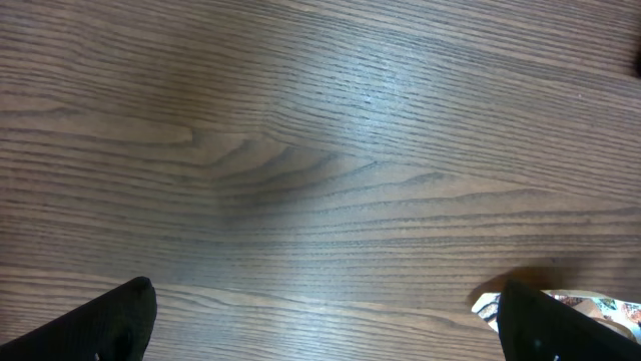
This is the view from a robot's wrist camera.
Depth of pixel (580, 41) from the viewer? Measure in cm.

about 23.7 cm

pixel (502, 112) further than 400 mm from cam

no

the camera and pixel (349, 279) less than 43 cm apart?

yes

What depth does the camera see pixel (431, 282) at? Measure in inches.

about 10.9 in

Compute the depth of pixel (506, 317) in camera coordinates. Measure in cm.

about 8.7 cm

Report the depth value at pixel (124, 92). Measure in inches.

about 8.5 in

